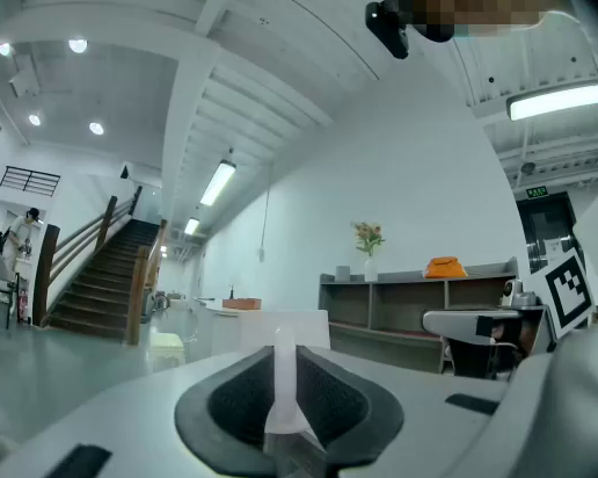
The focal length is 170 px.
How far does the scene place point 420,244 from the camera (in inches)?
29.25

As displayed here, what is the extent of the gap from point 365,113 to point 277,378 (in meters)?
1.640

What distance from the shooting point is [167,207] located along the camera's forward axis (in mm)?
3241

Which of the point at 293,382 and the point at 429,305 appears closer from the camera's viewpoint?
the point at 293,382

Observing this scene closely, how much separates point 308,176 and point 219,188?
1.431m

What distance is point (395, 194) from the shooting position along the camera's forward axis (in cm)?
90.3

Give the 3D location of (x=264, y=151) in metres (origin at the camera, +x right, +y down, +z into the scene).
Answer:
(-0.430, -1.152, 2.160)

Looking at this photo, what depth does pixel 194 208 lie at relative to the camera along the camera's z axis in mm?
3713

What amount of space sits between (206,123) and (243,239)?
1562 mm

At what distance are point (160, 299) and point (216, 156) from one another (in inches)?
160.55

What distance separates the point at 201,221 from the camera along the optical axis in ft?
13.748

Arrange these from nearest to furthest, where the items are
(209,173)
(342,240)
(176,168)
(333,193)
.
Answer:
(342,240), (333,193), (176,168), (209,173)

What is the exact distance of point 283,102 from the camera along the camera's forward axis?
1.518 meters

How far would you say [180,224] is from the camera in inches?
159.94

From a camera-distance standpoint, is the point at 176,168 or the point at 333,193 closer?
the point at 333,193

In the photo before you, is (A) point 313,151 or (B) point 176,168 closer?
(A) point 313,151

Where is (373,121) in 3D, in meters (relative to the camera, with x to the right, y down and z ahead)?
(0.548, -0.863, 1.127)

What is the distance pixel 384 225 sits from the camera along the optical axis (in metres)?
0.918

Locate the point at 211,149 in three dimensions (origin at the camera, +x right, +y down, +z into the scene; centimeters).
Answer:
(-115.1, -123.9, 208.7)

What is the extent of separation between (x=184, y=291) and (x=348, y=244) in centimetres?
491.3

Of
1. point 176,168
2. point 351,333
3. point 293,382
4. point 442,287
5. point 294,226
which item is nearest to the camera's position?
point 293,382

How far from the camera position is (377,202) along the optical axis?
3.230ft

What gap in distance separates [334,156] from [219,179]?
1515mm
